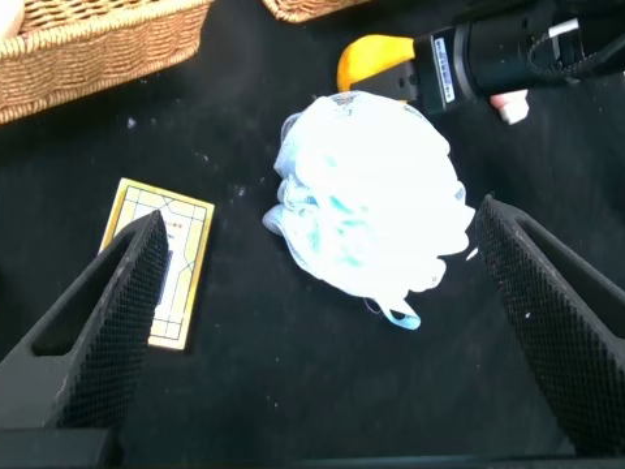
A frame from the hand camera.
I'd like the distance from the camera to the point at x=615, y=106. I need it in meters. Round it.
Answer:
0.62 meters
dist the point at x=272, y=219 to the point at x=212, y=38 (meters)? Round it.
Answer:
0.16 meters
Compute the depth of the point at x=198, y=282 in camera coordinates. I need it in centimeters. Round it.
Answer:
28 centimeters
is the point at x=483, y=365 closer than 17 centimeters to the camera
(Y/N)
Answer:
N
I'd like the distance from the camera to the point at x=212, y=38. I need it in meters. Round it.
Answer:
0.34 meters
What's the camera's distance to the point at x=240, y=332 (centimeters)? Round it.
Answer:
29 centimeters
